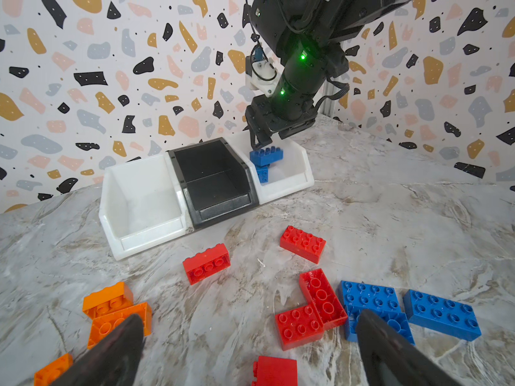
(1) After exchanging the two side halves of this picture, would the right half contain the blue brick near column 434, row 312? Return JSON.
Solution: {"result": "no"}
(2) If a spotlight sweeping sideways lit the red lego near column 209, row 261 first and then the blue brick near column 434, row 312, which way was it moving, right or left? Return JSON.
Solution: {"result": "right"}
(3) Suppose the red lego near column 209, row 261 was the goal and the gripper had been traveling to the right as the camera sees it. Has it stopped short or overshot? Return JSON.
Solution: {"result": "overshot"}
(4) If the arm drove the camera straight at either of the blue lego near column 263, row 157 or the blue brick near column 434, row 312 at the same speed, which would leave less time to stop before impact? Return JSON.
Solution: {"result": "the blue brick"}
